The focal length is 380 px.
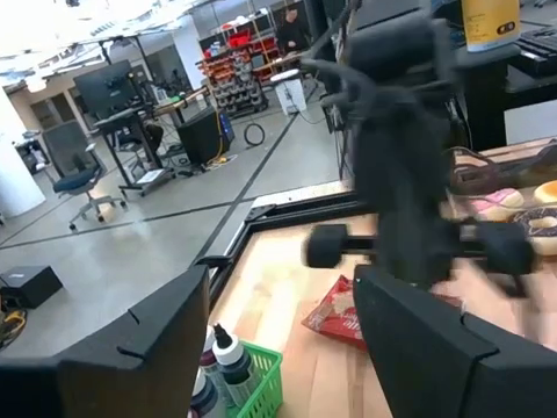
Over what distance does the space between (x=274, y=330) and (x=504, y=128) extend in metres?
0.779

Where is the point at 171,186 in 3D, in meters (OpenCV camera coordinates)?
(-1.277, -0.268, 4.382)

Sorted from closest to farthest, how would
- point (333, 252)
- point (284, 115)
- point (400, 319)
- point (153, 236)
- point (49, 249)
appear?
point (400, 319) < point (333, 252) < point (153, 236) < point (49, 249) < point (284, 115)

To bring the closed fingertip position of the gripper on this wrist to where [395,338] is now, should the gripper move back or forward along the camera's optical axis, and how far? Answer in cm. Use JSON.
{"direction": "back", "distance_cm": 2.5}

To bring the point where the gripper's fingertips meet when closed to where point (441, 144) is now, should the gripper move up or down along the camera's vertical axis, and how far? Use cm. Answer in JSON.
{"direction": "up", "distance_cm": 6.0}

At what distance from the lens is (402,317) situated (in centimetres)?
8.1

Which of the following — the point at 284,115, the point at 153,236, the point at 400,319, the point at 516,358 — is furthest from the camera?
the point at 284,115

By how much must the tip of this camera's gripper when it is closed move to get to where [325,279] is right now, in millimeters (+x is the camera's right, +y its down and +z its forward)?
(67, 85, 458)

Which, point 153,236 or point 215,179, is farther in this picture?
point 215,179

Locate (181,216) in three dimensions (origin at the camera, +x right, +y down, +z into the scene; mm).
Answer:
(-907, 71, 3454)

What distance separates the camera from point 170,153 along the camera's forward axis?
4710 mm

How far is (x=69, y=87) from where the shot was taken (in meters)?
5.345

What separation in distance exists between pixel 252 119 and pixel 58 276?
3.756m

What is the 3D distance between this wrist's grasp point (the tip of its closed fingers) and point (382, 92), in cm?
17.4

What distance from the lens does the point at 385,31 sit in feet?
0.984

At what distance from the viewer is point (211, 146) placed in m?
4.623

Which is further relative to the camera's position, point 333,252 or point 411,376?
point 333,252

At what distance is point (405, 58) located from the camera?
0.296 meters

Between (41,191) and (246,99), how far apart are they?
3403 mm

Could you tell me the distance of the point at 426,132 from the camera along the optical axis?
0.239 metres

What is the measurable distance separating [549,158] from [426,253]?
1.528 feet

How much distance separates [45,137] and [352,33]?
4.175 metres

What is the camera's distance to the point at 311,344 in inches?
18.17

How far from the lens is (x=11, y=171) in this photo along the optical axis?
497.4 centimetres

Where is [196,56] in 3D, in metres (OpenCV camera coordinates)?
(-1.246, -2.312, 5.628)

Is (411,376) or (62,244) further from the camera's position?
(62,244)

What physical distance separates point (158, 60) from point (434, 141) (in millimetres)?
6011
